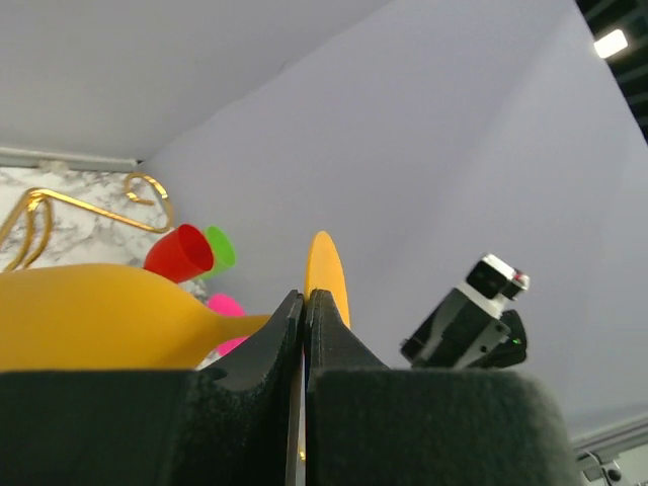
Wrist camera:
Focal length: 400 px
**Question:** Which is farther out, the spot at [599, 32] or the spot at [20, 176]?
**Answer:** spot at [599, 32]

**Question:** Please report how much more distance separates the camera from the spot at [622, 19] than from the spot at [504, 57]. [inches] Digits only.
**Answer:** 61.9

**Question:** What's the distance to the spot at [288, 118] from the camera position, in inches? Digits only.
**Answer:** 34.3

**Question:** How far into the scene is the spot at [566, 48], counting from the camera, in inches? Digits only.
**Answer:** 29.2

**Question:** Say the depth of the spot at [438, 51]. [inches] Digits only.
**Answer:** 31.1

